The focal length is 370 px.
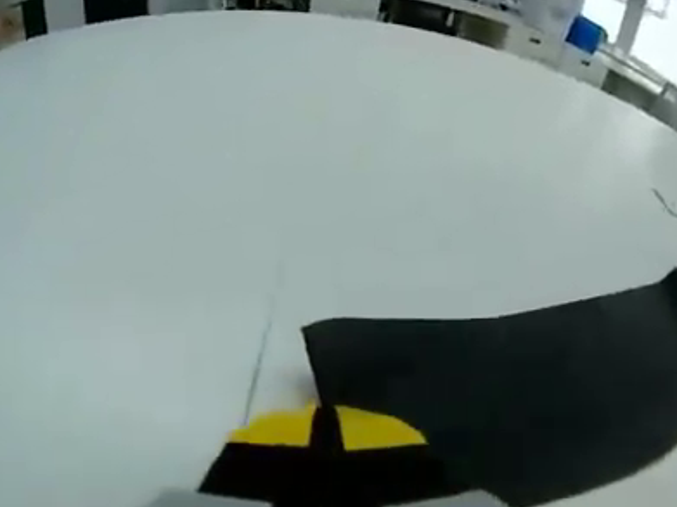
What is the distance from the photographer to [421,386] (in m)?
0.146

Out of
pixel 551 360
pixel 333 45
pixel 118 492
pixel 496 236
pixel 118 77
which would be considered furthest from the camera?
pixel 333 45

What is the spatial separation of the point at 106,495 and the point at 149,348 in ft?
0.241

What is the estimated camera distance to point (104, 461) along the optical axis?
10.9cm

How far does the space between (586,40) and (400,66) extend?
243.8 cm

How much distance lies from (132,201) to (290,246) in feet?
0.383

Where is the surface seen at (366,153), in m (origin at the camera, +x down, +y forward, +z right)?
(-0.081, 0.287, 0.023)

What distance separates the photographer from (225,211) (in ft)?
0.722

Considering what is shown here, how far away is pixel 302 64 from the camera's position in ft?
1.428

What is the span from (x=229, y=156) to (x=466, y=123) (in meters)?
0.252

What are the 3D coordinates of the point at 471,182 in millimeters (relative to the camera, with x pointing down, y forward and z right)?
(-57, 277, 108)

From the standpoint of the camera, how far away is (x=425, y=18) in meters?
2.608

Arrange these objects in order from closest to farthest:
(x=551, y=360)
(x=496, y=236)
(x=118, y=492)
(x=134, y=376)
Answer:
(x=118, y=492) → (x=134, y=376) → (x=551, y=360) → (x=496, y=236)

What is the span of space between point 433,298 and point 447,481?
0.129 meters

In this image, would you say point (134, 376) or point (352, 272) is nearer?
point (134, 376)

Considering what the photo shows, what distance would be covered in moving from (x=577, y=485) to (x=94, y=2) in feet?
8.294

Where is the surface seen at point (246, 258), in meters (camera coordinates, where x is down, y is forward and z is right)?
(0.003, 0.196, -0.050)

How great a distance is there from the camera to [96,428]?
11.8cm

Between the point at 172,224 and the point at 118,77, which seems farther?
the point at 118,77

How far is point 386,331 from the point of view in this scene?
0.544 feet

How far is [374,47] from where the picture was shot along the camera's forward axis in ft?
1.801

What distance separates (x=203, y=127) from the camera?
293 mm
